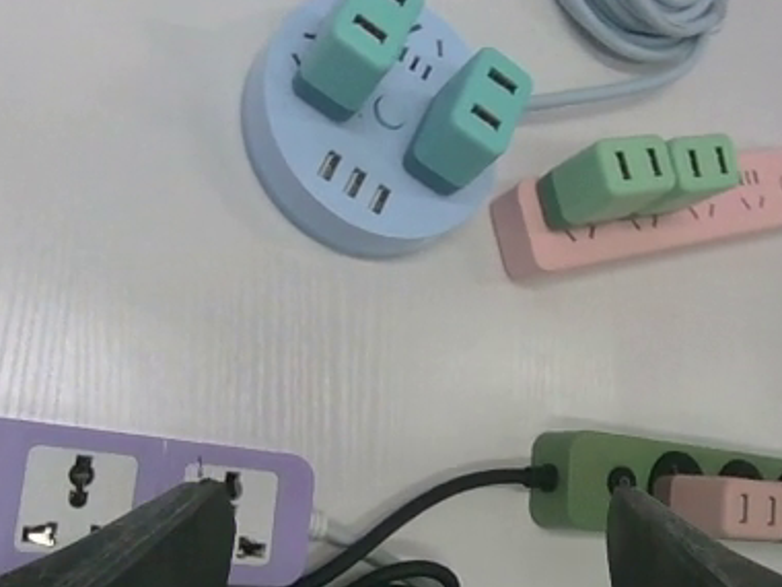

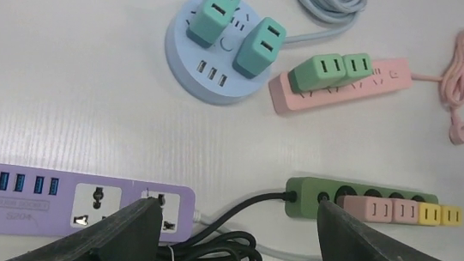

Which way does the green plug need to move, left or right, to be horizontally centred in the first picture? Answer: Left
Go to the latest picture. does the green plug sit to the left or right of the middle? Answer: Right
